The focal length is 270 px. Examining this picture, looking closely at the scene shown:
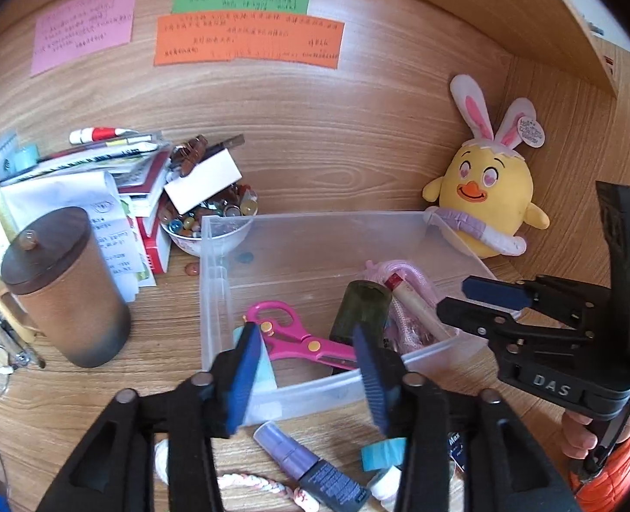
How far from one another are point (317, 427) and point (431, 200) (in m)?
0.369

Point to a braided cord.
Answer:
(266,497)

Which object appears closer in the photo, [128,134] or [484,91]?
[128,134]

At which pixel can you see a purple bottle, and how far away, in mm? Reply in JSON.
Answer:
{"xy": [309, 471], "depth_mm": 124}

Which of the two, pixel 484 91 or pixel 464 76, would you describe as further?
pixel 484 91

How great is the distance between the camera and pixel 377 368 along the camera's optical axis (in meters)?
0.084

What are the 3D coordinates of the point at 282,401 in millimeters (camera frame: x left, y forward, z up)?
(17, 124, -76)

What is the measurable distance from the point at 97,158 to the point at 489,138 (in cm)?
48.2

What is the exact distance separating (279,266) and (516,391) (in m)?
0.299

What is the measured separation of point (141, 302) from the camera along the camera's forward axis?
0.735ft

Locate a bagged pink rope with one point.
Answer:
(408, 328)

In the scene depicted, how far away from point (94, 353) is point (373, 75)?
1.366 ft

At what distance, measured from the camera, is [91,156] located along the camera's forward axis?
0.501ft

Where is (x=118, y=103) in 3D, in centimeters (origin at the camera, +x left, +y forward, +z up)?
(21.7, 19.9, 17.2)

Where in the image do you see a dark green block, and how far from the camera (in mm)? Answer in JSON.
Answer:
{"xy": [363, 311], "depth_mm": 204}

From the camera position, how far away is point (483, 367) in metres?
0.220

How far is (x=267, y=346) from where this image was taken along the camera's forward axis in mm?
197

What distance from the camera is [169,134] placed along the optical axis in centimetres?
24.9

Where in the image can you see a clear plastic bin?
[322,391]

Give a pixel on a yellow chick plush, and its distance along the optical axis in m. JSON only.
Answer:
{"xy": [486, 199], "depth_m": 0.297}

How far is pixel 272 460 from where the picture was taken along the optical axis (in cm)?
14.3

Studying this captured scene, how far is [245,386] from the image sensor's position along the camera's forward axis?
8.3 centimetres

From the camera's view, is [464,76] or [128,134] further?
[464,76]
